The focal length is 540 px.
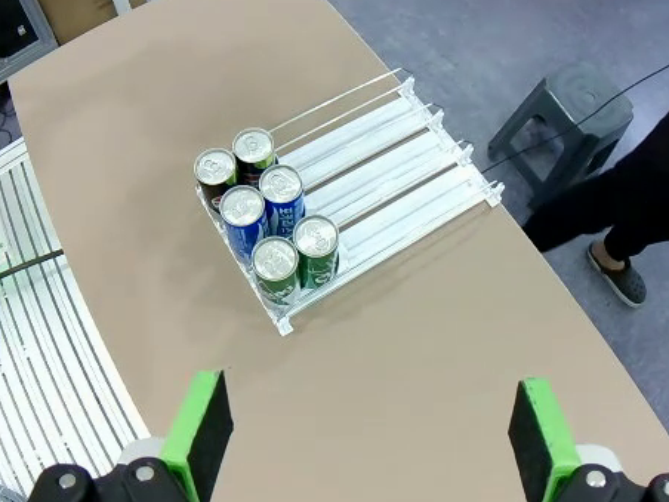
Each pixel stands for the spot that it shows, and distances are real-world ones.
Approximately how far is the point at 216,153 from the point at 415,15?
1.721 meters

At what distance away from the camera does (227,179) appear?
2.071ft

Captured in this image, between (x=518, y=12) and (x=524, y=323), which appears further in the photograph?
(x=518, y=12)

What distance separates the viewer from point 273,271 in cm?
57.6

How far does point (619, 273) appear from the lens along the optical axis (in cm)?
162.2

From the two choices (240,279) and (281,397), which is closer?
(281,397)

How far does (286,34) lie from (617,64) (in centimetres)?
184.5

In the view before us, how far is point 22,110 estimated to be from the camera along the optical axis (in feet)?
2.656

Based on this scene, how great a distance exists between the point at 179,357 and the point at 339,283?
0.776 feet

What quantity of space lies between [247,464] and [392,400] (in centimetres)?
20.3

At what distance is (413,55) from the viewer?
1.984 metres

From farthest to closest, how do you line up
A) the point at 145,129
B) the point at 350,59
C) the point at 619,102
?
1. the point at 619,102
2. the point at 350,59
3. the point at 145,129

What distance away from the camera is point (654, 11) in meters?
2.221

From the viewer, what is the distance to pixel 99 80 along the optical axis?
2.736ft

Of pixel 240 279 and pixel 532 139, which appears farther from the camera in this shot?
pixel 532 139

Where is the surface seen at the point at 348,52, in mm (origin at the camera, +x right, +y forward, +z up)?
(22, 867, 339)

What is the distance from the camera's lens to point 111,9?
186.7 centimetres

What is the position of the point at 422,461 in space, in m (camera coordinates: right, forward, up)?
(0.110, 0.638, -0.269)

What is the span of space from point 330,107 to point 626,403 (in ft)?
2.097

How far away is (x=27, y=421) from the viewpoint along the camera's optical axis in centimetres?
75.5

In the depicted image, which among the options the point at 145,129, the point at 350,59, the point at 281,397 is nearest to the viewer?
the point at 281,397

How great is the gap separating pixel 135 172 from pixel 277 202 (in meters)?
0.301

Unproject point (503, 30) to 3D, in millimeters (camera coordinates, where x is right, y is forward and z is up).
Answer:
(718, 2061, 943)
